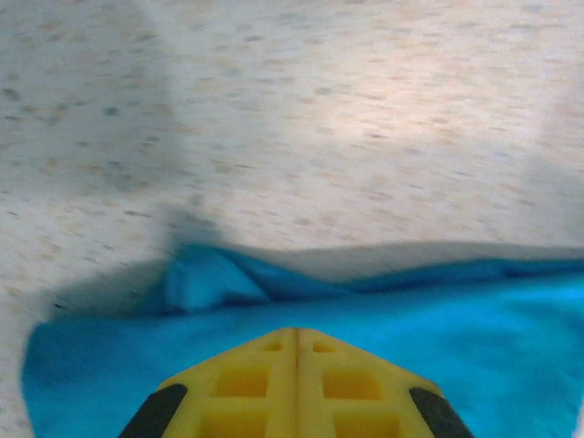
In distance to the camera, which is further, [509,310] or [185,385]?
[509,310]

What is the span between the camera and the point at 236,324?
4.87 inches

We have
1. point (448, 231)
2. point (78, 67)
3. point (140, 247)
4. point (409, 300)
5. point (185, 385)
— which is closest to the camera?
point (185, 385)

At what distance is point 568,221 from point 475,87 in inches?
4.55

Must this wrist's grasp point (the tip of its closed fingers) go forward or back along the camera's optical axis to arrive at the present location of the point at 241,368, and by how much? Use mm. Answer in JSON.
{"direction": "back", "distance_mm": 23}

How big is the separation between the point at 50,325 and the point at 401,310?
13.0 centimetres

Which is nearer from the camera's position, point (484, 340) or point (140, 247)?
point (140, 247)

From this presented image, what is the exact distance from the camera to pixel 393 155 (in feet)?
0.504

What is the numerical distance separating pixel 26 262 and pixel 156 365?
2.10 inches

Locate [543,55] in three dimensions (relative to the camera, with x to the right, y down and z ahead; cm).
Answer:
(12.2, -7.9, 17.0)

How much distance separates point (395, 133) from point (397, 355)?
9.7 cm

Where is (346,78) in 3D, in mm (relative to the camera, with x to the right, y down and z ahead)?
(21, -54, 136)

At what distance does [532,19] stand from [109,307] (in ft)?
0.714

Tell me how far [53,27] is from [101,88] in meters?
0.019

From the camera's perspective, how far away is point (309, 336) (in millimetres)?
84

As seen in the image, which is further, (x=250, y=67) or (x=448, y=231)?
(x=448, y=231)

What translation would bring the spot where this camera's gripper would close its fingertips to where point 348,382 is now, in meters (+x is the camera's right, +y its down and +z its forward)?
(0.010, -0.001, -0.022)

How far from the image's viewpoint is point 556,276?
20.0 cm

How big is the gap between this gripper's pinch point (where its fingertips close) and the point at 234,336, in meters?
0.037

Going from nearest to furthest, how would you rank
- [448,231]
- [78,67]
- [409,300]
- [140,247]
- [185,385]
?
[185,385], [78,67], [140,247], [409,300], [448,231]

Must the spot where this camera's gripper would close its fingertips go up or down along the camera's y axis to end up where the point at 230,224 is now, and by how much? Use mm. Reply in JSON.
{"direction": "up", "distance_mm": 32}

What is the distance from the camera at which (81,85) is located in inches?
4.18

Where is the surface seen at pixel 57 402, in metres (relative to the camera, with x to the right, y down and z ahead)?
(-0.074, 0.058, 0.111)

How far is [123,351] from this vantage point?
11.4 cm

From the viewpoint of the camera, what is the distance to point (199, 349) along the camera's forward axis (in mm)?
120

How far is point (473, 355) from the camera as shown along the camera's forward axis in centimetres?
17.9

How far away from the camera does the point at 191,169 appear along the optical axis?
124 mm
